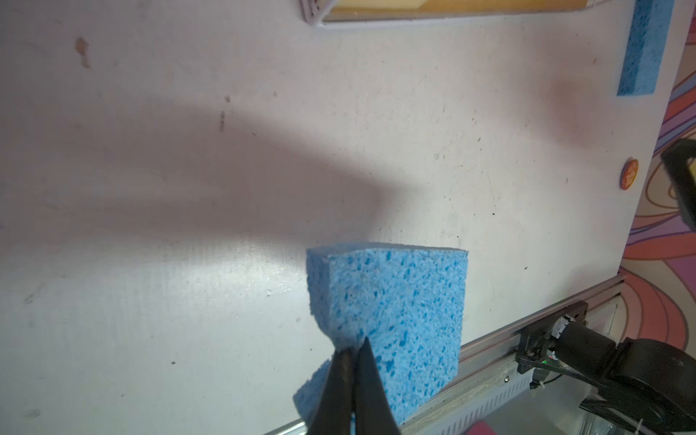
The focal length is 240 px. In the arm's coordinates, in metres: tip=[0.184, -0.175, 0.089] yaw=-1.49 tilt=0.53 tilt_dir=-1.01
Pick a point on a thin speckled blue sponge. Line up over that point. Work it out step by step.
Thin speckled blue sponge: pixel (385, 292)
Spot straight below the gripper: (289, 265)
Error right in the image ~ 0.018 m
Error up in the image ~ 0.020 m (as if seen from straight overhead; perspective puts the point's pixel below the landing spot)
Image right, in the arm's axes = (cos(yaw), sin(yaw)) = (cos(-1.49), sin(-1.49)) = (0.081, -0.997)
Image up, in the arm's axes = (-sin(yaw), cos(yaw)) = (0.997, 0.081)
Move = error right * image right + error up * image up = 0.018 * (0.081, -0.997) + 0.020 * (0.997, 0.081) = (0.021, -0.016) m
Target = tip + move = (0.184, -0.175) + (0.021, -0.016) = (0.205, -0.191) m
Length of the move = sqrt(0.021**2 + (-0.016)**2) = 0.026 m
Already lined up (within 0.02 m)? 0.026 >= 0.02, so no
